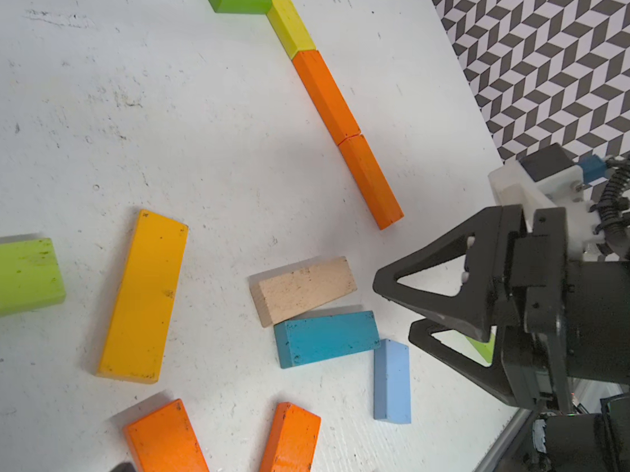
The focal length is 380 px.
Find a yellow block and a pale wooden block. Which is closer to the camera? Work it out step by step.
Yellow block: pixel (134, 348), depth ≈ 19.9 cm
Pale wooden block: pixel (288, 294), depth ≈ 27.3 cm
Compare the depths: 19.9 < 27.3
Closer: yellow block
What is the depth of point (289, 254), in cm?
30.0
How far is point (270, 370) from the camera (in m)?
0.26
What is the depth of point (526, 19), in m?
0.62
